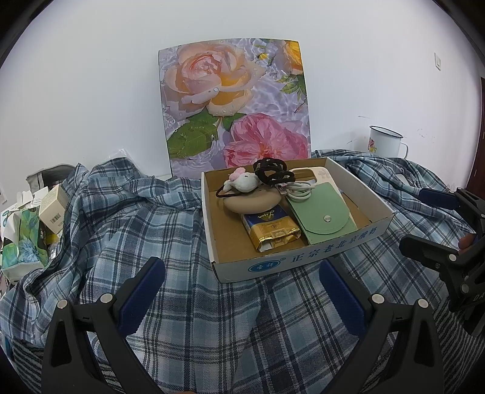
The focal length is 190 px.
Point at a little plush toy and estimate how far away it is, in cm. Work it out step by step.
Pixel: (243, 181)
Opposite edges: (231, 173), (248, 192)
Size in the image = √((248 − 231)² + (192 − 173)²) = 25 px
Physical size ≈ 3.3 cm
Distance = focal length × physical size ÷ size in the image = 190 × 3.3 ÷ 25 = 25.1 cm
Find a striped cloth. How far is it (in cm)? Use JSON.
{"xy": [272, 333], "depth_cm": 13.5}
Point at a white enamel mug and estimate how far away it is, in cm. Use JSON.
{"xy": [384, 141], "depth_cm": 35.6}
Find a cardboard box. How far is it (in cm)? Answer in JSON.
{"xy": [374, 214], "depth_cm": 22.5}
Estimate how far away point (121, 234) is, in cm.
20.6
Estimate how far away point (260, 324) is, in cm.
14.3
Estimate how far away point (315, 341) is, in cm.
12.2
